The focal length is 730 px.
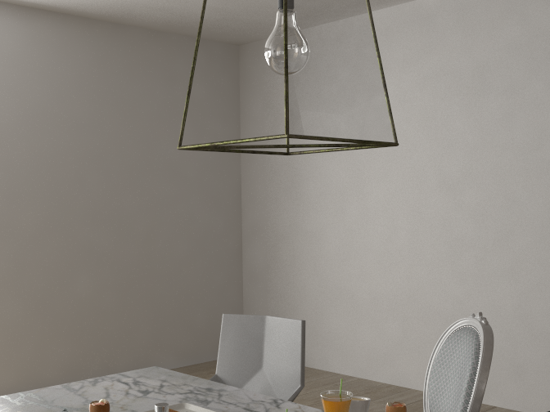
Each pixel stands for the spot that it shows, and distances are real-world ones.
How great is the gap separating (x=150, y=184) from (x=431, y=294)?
2046 millimetres

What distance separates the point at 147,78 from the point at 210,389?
3216 millimetres

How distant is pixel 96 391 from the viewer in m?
2.24

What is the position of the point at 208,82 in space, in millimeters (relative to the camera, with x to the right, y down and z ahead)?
(-491, -903, 5399)

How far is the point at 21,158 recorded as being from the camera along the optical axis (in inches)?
173

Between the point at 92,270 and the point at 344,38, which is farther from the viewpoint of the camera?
the point at 92,270

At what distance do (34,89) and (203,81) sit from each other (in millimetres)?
1320

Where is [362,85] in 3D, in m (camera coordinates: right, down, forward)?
(0.16, -0.22, 1.37)

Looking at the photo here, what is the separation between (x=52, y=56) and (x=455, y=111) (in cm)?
247

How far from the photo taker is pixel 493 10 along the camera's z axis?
4072 mm

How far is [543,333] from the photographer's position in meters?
3.85

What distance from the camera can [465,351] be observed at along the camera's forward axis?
6.80 ft

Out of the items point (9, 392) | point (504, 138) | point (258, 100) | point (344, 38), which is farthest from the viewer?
point (258, 100)

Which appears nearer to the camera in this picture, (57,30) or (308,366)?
(57,30)

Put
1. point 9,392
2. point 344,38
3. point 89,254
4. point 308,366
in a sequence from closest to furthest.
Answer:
point 344,38 → point 9,392 → point 89,254 → point 308,366

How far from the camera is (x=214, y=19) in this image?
4810mm

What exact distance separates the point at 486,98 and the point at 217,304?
2.48m

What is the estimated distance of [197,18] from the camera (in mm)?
4780

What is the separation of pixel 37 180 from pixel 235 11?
1616 mm

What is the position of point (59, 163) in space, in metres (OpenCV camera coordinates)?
(-1.35, -0.27, 4.57)

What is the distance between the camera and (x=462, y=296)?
4.21 metres

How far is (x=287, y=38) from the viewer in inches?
49.1

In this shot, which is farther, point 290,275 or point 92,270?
point 290,275
